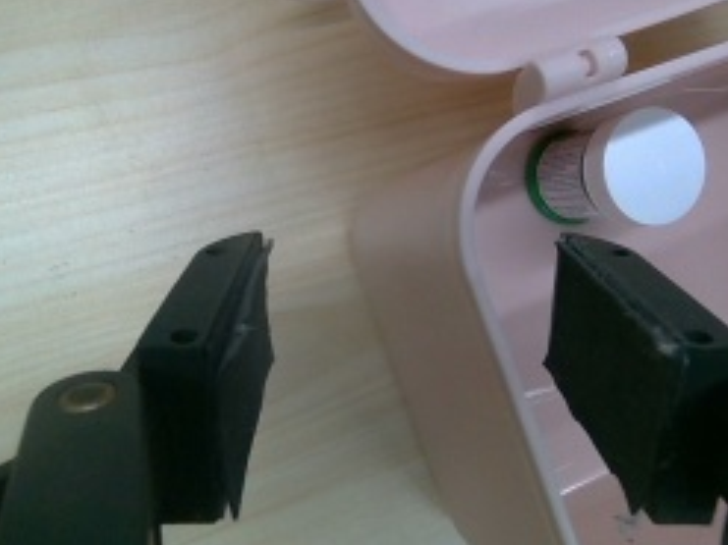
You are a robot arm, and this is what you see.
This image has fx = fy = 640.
Relative to the camera, pixel column 42, row 136 sits at a depth of 22 centimeters.
Of pixel column 198, row 293 and pixel column 361, row 110, the one nearer the lens is pixel column 198, row 293.
Between pixel column 361, row 110 and pixel column 216, row 175, the distance is 6 centimeters.
Pixel column 216, row 175 sits 24 centimeters from the camera.
Pixel column 417, row 496 appears at a camera distance of 26 centimeters.
From the look of it, pixel column 66, row 25 is 22 centimeters from the camera.
The distance between the lens and pixel column 658, row 313 is 8 centimeters.
